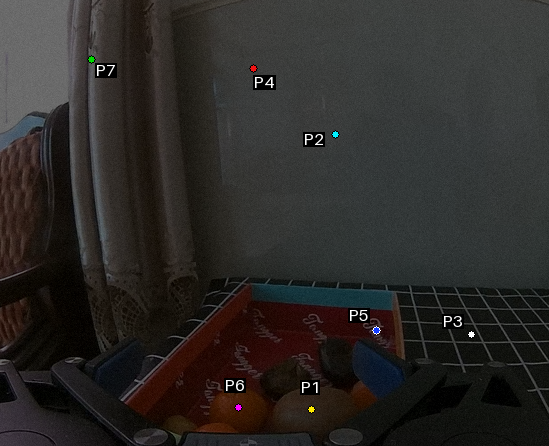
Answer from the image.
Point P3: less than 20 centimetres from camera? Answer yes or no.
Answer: No
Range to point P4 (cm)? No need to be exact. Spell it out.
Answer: Fifty-five centimetres
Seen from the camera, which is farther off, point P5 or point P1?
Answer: Point P5
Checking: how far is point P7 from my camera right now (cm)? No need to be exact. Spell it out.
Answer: Forty-five centimetres
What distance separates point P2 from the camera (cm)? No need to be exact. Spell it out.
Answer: Fifty-three centimetres
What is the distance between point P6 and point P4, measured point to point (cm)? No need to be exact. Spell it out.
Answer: Fifty-three centimetres
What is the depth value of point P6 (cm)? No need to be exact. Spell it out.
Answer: Twenty centimetres
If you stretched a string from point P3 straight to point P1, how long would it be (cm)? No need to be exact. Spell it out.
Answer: Twenty-six centimetres
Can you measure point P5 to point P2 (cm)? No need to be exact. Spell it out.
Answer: Thirty-two centimetres
